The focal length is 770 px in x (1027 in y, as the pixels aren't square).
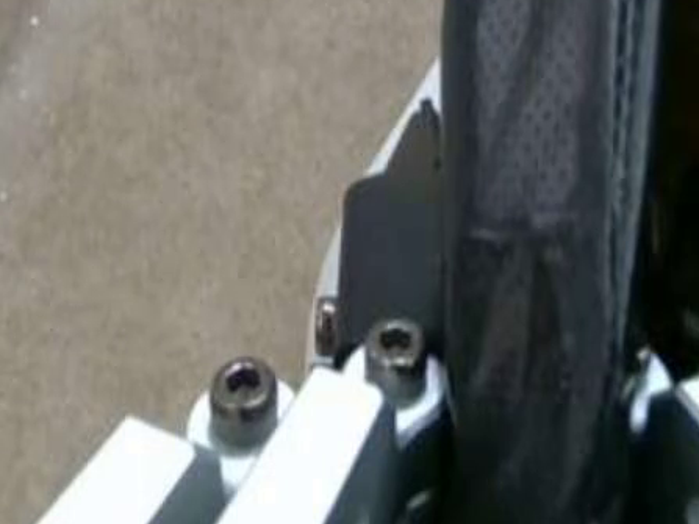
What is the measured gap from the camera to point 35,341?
0.520m

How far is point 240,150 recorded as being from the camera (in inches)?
23.30

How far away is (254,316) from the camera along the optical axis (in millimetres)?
527

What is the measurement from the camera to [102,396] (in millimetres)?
501

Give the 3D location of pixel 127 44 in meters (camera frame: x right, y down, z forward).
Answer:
(-0.189, -0.140, 0.645)

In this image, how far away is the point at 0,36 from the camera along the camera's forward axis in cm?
64.8

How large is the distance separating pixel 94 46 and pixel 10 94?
2.88 inches

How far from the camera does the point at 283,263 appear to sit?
546 millimetres

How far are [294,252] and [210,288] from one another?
6.2 cm

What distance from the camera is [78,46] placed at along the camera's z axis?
645 millimetres

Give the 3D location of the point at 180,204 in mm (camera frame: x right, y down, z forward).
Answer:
(-125, -34, 571)

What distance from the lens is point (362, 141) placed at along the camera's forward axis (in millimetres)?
596

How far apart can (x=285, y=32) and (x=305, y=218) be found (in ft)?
0.511

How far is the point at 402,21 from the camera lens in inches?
25.96

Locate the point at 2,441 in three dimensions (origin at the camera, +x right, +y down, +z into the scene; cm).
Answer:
(-21.5, 8.2, 48.9)
